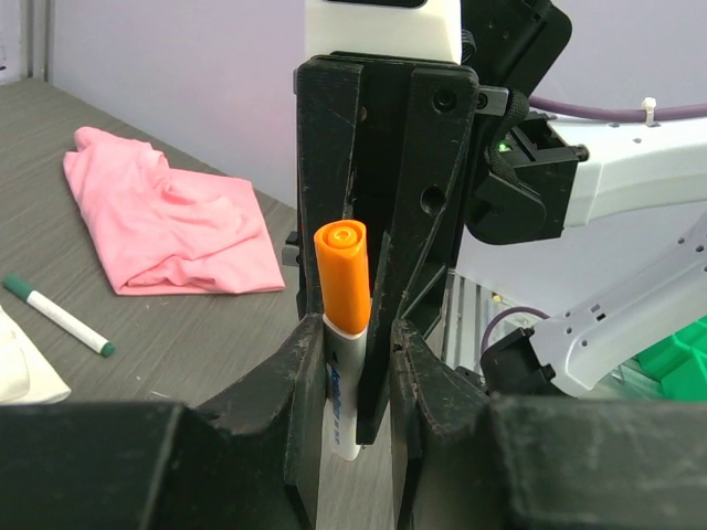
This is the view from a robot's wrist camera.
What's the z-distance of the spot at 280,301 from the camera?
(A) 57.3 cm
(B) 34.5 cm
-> (A) 57.3 cm
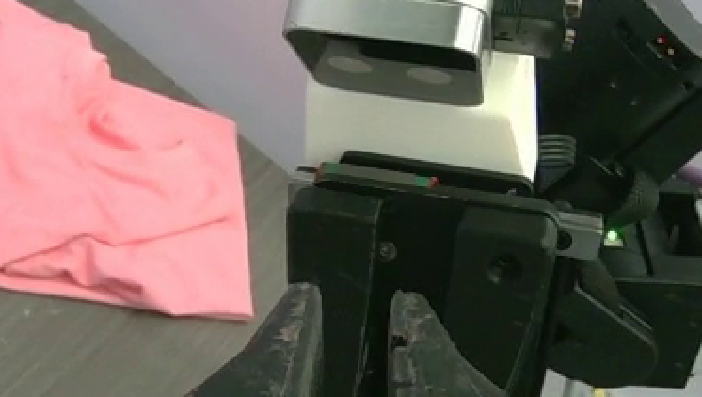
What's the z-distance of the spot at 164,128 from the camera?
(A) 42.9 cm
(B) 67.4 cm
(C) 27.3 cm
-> (B) 67.4 cm
